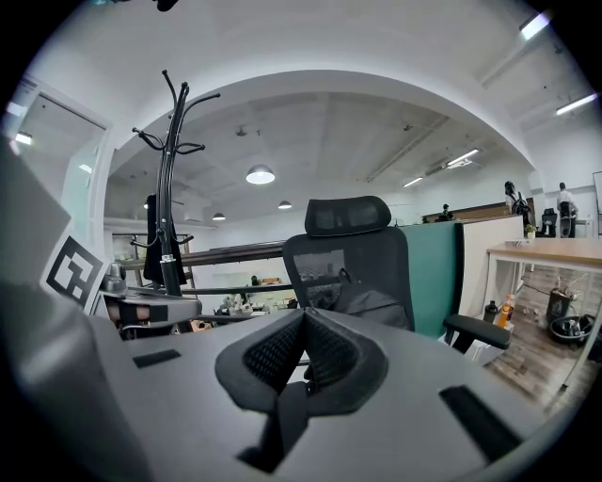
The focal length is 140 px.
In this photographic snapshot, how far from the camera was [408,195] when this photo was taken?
5338mm

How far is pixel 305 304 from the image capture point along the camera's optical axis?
441 millimetres

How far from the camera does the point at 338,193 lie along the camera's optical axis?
5224mm

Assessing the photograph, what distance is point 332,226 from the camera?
525mm

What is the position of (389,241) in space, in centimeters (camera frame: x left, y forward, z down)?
(-34.4, 53.0, 1.0)

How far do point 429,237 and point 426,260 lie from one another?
124mm

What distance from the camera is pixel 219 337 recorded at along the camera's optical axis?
57 millimetres

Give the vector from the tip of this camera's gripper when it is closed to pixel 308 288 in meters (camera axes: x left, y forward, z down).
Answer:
(-0.019, 0.354, 0.112)

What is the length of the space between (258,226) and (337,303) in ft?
17.815

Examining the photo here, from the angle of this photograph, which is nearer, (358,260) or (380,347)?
(380,347)

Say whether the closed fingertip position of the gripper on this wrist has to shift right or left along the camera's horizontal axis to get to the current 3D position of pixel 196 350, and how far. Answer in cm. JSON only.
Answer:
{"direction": "left", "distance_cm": 4.0}

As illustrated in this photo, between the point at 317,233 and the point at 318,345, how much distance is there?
431 mm

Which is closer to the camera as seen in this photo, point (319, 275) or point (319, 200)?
point (319, 275)

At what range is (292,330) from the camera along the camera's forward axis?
0.289ft

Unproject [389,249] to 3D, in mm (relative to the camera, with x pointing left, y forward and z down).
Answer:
(-339, 522, 40)

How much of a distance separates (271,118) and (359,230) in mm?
3037

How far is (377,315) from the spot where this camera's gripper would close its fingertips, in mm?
324

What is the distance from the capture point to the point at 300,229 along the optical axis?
5.454 m

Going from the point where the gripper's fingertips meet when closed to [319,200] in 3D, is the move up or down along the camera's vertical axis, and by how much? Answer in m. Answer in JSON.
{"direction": "up", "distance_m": 0.203}

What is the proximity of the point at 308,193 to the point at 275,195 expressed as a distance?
4.094ft

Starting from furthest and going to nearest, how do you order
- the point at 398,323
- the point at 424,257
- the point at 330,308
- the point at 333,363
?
the point at 424,257
the point at 330,308
the point at 398,323
the point at 333,363

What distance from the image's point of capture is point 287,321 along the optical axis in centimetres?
8.8

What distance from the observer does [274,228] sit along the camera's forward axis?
5416 mm

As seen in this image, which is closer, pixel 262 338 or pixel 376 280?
pixel 262 338

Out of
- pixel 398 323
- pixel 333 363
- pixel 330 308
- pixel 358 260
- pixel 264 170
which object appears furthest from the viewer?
pixel 264 170

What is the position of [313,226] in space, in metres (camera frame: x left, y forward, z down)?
(-0.029, 0.499, -0.045)

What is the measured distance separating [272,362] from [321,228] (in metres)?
0.462
